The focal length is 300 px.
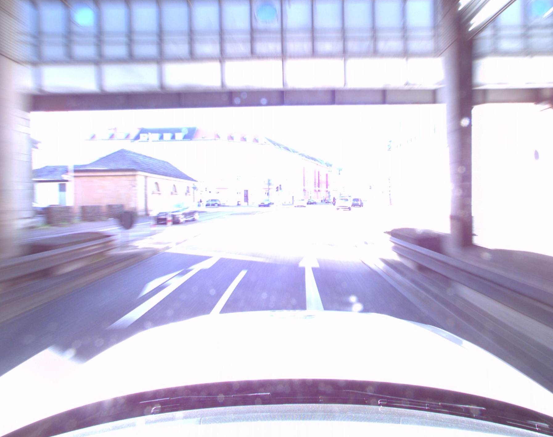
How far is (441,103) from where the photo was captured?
16.3 ft

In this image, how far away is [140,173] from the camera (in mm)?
23742

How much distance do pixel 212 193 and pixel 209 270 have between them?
209 ft

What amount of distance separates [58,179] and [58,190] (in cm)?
127

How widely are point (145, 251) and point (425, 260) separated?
23.6 feet

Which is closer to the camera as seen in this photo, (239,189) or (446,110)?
(446,110)

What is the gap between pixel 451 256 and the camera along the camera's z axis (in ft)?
13.9

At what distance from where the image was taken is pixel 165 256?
854 cm

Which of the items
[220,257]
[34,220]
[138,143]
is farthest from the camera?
[138,143]

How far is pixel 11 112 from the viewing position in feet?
16.8

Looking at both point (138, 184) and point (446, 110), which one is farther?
point (138, 184)

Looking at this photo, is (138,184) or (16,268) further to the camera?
(138,184)

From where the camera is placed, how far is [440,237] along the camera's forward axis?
5.01 meters

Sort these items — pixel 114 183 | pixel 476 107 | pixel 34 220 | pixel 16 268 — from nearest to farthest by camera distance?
1. pixel 476 107
2. pixel 16 268
3. pixel 34 220
4. pixel 114 183

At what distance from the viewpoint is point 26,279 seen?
5.38m

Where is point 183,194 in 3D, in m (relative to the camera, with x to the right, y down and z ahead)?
(-10.46, -2.73, 34.08)

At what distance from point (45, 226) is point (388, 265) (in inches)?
661

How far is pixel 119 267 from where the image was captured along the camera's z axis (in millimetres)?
7148

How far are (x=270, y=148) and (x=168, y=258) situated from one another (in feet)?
227

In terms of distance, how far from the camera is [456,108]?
15.1ft

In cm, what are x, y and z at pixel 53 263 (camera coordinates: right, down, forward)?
(-404, 79, 566)

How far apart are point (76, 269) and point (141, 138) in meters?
70.8

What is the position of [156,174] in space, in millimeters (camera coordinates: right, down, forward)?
(-10620, -3931, 26704)
